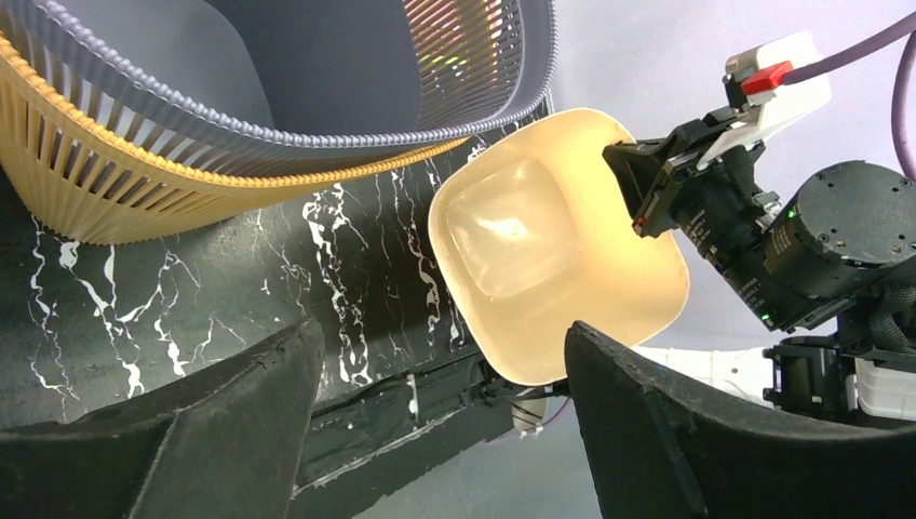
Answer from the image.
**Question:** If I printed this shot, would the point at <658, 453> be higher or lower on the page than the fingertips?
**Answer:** Lower.

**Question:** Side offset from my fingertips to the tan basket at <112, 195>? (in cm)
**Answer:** 15.3 cm to the left.

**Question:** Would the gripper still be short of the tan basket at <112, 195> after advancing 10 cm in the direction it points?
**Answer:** No.

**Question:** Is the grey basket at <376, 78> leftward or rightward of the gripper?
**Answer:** Left.

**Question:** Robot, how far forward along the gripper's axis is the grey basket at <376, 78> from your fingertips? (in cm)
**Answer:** 24.3 cm.

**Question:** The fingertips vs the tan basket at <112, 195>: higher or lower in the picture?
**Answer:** Lower.

